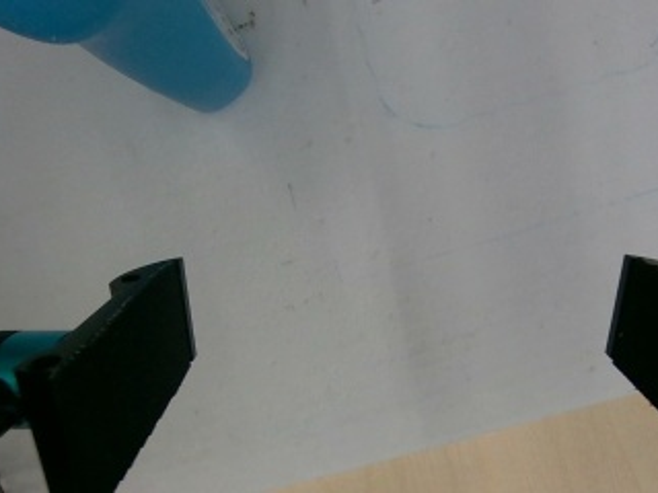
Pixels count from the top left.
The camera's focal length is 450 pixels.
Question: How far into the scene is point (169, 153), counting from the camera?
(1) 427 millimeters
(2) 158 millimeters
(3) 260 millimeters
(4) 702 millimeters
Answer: 3

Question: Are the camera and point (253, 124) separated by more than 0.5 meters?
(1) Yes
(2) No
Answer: 2

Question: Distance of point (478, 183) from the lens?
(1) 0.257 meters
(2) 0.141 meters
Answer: 1

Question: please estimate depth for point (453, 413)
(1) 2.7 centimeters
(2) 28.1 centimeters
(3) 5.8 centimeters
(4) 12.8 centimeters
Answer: 2

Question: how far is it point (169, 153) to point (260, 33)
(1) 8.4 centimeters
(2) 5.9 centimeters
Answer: 1

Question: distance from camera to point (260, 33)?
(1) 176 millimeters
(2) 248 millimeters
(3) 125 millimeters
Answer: 2

